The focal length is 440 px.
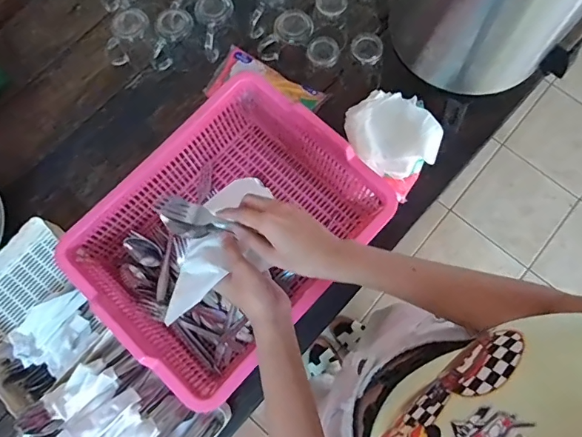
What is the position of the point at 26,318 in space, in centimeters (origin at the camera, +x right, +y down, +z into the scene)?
(-41.0, 15.5, 68.1)

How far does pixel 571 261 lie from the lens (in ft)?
4.415

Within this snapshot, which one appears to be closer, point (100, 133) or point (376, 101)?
point (376, 101)

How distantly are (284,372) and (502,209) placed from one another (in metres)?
1.194

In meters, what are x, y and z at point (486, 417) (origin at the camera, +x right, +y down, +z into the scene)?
(0.102, 0.104, 0.230)

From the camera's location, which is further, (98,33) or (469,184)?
(469,184)

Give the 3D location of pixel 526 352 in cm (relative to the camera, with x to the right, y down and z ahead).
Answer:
(12.9, 7.3, 24.1)

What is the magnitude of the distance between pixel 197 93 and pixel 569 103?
4.312 ft

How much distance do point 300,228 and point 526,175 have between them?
1.241 metres

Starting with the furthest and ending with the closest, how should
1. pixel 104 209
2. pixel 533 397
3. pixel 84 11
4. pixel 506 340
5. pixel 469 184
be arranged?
1. pixel 469 184
2. pixel 84 11
3. pixel 104 209
4. pixel 506 340
5. pixel 533 397

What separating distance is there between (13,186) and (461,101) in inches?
29.29

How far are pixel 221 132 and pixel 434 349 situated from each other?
477 mm

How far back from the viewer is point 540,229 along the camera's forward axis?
1377 millimetres

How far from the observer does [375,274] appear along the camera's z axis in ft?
1.438

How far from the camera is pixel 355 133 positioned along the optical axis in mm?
659

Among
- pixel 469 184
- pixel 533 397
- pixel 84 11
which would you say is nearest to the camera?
pixel 533 397

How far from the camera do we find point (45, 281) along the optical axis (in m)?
0.703

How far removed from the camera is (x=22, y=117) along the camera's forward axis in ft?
2.527

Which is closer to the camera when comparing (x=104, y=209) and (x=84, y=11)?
(x=104, y=209)

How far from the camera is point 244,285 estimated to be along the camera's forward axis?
0.456 m

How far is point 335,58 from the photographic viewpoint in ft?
2.272

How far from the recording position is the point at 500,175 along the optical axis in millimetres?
1420

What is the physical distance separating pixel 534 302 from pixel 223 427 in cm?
44.2
